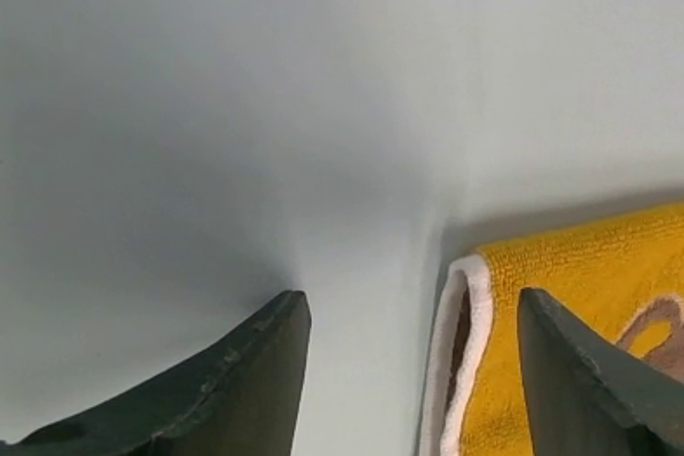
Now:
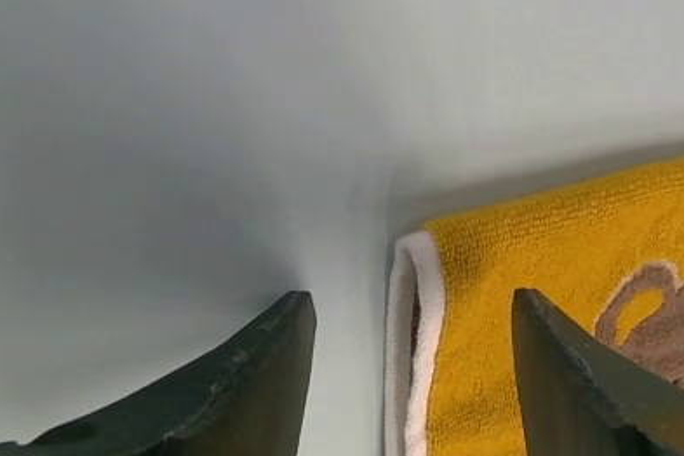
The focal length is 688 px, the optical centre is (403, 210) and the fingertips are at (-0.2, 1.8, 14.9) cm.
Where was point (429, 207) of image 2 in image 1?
[480, 233]
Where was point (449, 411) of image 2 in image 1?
[481, 426]
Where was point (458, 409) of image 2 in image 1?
[488, 424]
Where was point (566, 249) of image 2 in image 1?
[596, 278]
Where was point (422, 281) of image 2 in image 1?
[474, 301]
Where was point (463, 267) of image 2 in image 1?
[511, 289]
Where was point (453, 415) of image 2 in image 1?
[483, 429]
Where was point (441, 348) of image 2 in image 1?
[482, 365]
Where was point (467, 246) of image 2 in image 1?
[515, 270]
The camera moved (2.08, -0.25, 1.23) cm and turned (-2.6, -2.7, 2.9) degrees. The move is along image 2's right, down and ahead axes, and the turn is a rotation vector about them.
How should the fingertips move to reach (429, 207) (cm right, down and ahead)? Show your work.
In image 1: (480, 233)
Lens distortion: small
With the camera's turn undone = (480, 233) rotated by (2.6, 2.7, -2.9) degrees = (513, 197)
Parallax in x = 513 - 429 = 84 px
Pixels from centre = 513 - 403 = 110 px
Depth = (focal length * move right - pixels from centre * move ahead) / parallax = (688 * 2.08 - 110 * 1.23) / 84 = (1431.04 - 135.3) / 84 = 1295.74 / 84 = 15.4 cm
Right of the camera = (x - centre x) * depth / focal length = (429 - 403) * 15.4 / 688 = 0.6 cm
Down from the camera = (y - centre y) * depth / focal length = (207 - 210) * 15.4 / 688 = -0.1 cm
Offset = (right, down, depth) - fingertips = (0.6, -0.1, 15.4) - (-0.2, 1.8, 14.9) = (0.8, -1.9, 0.5) cm
Would the fingertips close on that exact spot? no
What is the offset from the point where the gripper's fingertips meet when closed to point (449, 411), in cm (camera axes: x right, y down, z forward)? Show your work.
In image 1: (481, 426)
Lens distortion: small
With the camera's turn undone = (481, 426) rotated by (2.6, 2.7, -2.9) degrees = (523, 389)
Parallax in x = 523 - 449 = 74 px
Pixels from centre = 523 - 403 = 120 px
Depth = (focal length * move right - pixels from centre * move ahead) / parallax = (688 * 2.08 - 120 * 1.23) / 74 = (1431.04 - 147.6) / 74 = 1283.44 / 74 = 17.3 cm
Right of the camera = (x - centre x) * depth / focal length = (449 - 403) * 17.3 / 688 = 1.2 cm
Down from the camera = (y - centre y) * depth / focal length = (411 - 210) * 17.3 / 688 = 5.1 cm
Offset = (right, down, depth) - fingertips = (1.2, 5.1, 17.3) - (-0.2, 1.8, 14.9) = (1.4, 3.3, 2.4) cm
Would the fingertips close on that exact spot? no
